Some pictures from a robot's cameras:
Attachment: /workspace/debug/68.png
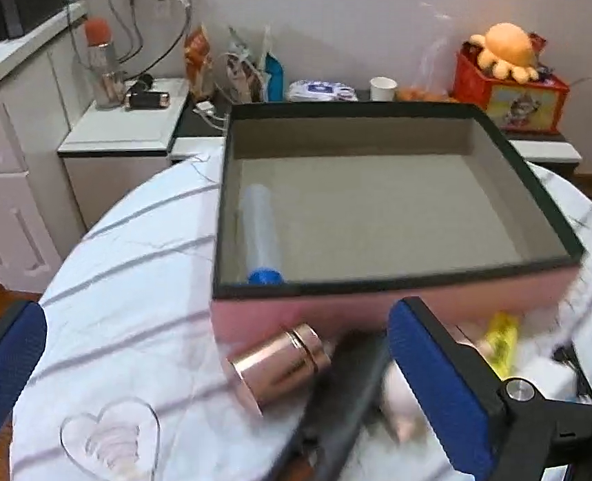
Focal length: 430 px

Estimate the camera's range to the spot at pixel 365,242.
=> Approx. 35.4 cm.
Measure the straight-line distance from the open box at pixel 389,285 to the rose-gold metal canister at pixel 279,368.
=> Approx. 8.3 cm.
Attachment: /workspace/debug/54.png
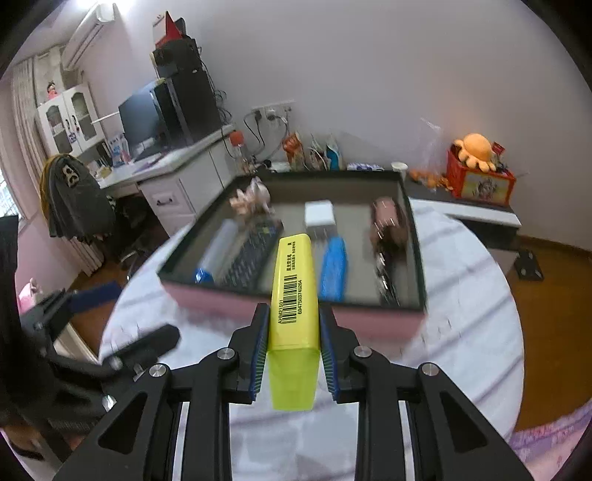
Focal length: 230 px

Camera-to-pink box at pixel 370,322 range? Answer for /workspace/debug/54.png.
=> Approx. 17.8 cm.
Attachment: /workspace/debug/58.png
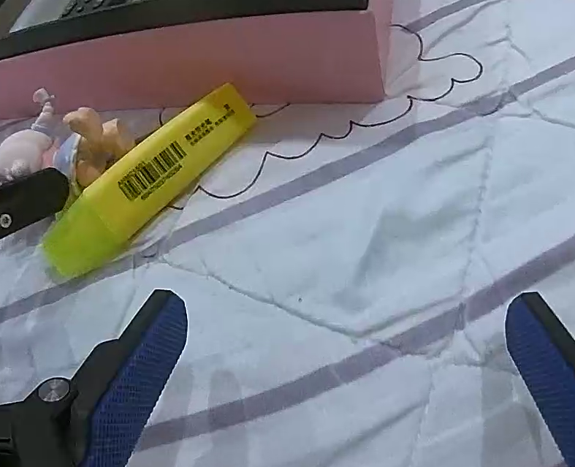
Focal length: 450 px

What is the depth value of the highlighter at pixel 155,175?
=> Approx. 16.8 cm.
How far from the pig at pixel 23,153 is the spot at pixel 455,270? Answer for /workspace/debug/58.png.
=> Approx. 18.0 cm.
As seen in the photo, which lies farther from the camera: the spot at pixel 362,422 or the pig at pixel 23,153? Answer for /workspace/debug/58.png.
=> The pig at pixel 23,153.
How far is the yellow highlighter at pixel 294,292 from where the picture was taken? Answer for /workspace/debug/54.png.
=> Approx. 12.2 cm.
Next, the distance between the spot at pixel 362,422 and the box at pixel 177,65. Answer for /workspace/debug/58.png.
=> Approx. 15.2 cm.
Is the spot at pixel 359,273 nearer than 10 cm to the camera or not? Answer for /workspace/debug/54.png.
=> Nope.
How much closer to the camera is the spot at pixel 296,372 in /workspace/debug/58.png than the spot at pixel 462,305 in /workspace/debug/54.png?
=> 5.7 cm.
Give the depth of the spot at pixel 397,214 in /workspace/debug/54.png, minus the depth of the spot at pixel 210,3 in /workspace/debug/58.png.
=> 10.1 cm.
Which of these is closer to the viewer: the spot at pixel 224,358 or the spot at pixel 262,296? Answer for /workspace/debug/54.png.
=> The spot at pixel 224,358.
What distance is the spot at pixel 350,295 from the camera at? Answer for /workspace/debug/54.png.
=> Approx. 23.1 cm.
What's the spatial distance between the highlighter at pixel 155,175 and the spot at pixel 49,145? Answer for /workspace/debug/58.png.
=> Approx. 6.7 cm.
